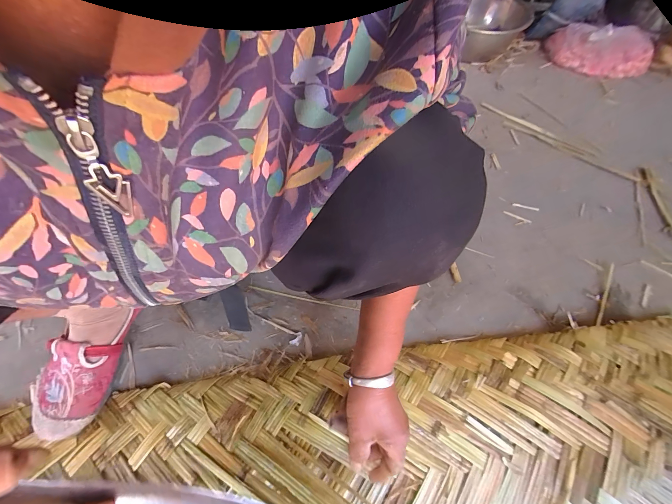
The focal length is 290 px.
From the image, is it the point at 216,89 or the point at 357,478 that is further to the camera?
the point at 357,478

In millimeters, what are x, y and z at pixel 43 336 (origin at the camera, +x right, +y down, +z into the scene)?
(-452, 130, 439)

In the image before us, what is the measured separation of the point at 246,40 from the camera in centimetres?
12.5

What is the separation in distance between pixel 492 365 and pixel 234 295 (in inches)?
14.98

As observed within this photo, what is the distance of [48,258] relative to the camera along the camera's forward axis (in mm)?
157

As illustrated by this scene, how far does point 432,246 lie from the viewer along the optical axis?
0.477 ft

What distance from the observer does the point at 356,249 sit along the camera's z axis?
15.0 centimetres

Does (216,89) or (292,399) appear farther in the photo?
(292,399)

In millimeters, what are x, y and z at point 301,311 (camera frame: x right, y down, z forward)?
(-59, 102, 491)

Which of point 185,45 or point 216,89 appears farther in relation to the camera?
point 216,89

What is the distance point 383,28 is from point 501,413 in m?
0.456

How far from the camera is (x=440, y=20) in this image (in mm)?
118

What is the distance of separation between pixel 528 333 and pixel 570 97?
2.755 ft

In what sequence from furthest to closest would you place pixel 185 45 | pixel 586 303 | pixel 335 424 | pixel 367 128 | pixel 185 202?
pixel 586 303 → pixel 335 424 → pixel 185 202 → pixel 367 128 → pixel 185 45

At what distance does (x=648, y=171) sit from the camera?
2.371 ft

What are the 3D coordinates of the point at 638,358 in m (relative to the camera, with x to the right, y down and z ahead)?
(0.455, 0.161, 0.436)

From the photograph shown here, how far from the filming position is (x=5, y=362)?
1.351ft

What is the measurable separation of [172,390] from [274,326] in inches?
6.36

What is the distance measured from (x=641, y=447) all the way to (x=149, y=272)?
1.987 ft

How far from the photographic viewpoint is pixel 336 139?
140mm

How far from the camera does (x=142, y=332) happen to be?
0.450 m

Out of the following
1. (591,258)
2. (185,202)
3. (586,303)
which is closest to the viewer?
(185,202)

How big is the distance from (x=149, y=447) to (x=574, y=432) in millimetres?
545
